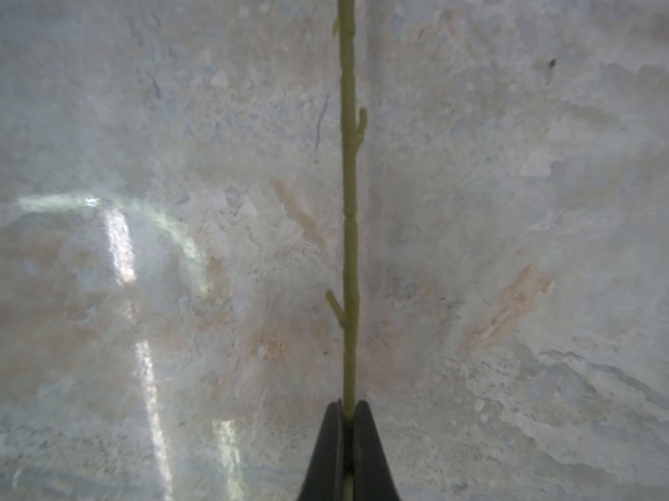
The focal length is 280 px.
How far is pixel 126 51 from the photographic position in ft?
0.30

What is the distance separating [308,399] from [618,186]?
18.1cm

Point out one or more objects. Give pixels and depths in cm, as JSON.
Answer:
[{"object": "thin green stem", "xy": [349, 217], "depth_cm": 11.2}, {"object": "marble table", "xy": [560, 260], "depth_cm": 13.4}]

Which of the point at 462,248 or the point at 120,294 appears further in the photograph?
the point at 462,248

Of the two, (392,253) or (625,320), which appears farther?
(625,320)

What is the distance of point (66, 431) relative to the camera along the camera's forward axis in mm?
98

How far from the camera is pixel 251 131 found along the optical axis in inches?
4.02

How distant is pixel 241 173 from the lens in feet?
0.34

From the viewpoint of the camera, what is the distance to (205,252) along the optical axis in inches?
4.03

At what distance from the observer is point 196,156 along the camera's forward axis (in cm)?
9.9

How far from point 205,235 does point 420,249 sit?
85 mm

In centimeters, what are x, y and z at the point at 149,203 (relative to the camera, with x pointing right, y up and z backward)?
(-6.2, 1.5, -9.8)

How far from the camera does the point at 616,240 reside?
14.1cm

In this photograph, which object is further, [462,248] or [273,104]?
[462,248]

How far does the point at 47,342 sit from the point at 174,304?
3.9 centimetres

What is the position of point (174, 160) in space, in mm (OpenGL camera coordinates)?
(-54, 28, -98)

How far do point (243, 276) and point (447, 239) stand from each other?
8.6cm

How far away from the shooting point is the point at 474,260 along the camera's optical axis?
0.12m
